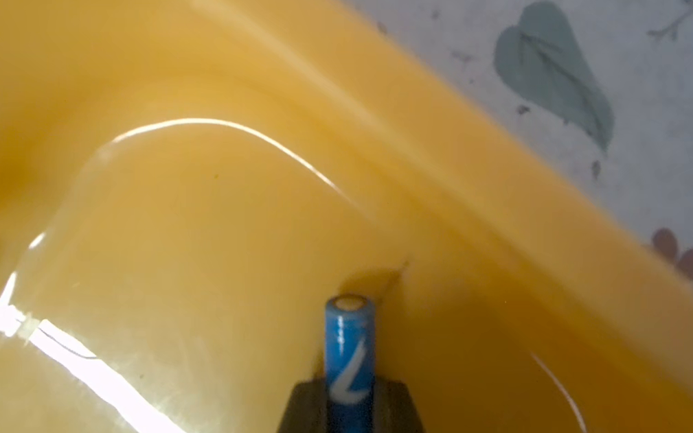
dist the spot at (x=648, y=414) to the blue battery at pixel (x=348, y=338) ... 71 mm
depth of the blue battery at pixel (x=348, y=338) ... 87 mm
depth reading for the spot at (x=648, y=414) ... 107 mm
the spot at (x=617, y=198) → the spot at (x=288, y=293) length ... 74 mm
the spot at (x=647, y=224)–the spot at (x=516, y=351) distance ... 38 mm
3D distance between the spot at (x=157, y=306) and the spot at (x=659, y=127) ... 115 mm
